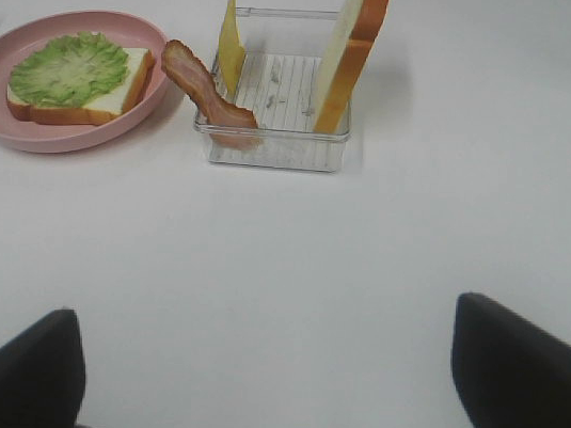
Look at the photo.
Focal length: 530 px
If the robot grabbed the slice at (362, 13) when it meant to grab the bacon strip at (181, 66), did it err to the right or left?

right

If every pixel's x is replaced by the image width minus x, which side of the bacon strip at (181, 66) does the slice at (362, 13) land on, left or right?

left

